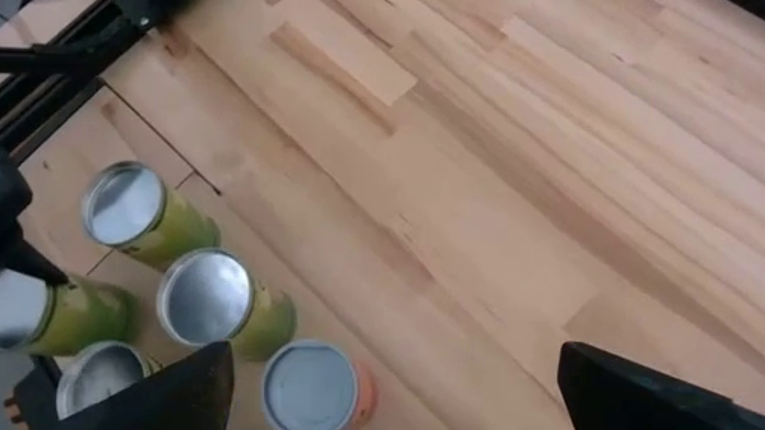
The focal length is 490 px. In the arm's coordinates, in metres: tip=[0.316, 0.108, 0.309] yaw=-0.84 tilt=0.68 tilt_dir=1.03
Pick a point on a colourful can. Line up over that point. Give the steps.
Colourful can: pixel (319, 392)
Going straight down, the gripper lands at: (458, 403)
Gap right in the picture: about -0.084 m
Gap up in the picture: about 0.003 m
Picture right, in the arm's axes = (cos(yaw), sin(yaw)) = (cos(-0.84), sin(-0.84)) = (0.667, -0.745)
Picture up, in the arm's axes = (-sin(yaw), cos(yaw)) = (0.745, 0.667)
Move = gap right * picture right + gap up * picture up = -0.084 * (0.667, -0.745) + 0.003 * (0.745, 0.667) = (-0.054, 0.065) m
Target = tip + move = (0.316, 0.108) + (-0.054, 0.065) = (0.262, 0.173) m
Length of the move = sqrt((-0.054)^2 + 0.065^2) = 0.085 m
Lined up before moving (within 0.02 m)? 0.085 >= 0.02, so no
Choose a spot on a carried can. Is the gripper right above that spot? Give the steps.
Carried can: pixel (38, 318)
Going straight down, the gripper lands at: (458, 403)
Gap right in the picture: about -0.283 m
Gap up in the picture: about 0.052 m
Picture right, in the arm's axes = (cos(yaw), sin(yaw)) = (cos(-0.84), sin(-0.84)) = (0.667, -0.745)
Picture up, in the arm's axes = (-sin(yaw), cos(yaw)) = (0.745, 0.667)
Move = gap right * picture right + gap up * picture up = -0.283 * (0.667, -0.745) + 0.052 * (0.745, 0.667) = (-0.150, 0.246) m
Target = tip + move = (0.316, 0.108) + (-0.150, 0.246) = (0.166, 0.354) m
Length of the move = sqrt((-0.150)^2 + 0.246^2) = 0.288 m
Lined up (within 0.02 m)? 0.288 >= 0.02, so no
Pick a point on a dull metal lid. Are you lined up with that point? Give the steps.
Dull metal lid: pixel (123, 198)
Going straight down, the gripper lands at: (458, 403)
Gap right in the picture: about -0.236 m
Gap up in the picture: about 0.144 m
Picture right, in the arm's axes = (cos(yaw), sin(yaw)) = (cos(-0.84), sin(-0.84)) = (0.667, -0.745)
Picture up, in the arm's axes = (-sin(yaw), cos(yaw)) = (0.745, 0.667)
Move = gap right * picture right + gap up * picture up = -0.236 * (0.667, -0.745) + 0.144 * (0.745, 0.667) = (-0.050, 0.272) m
Target = tip + move = (0.316, 0.108) + (-0.050, 0.272) = (0.266, 0.380) m
Length of the move = sqrt((-0.050)^2 + 0.272^2) = 0.277 m
Lined up (within 0.02 m)? 0.277 >= 0.02, so no
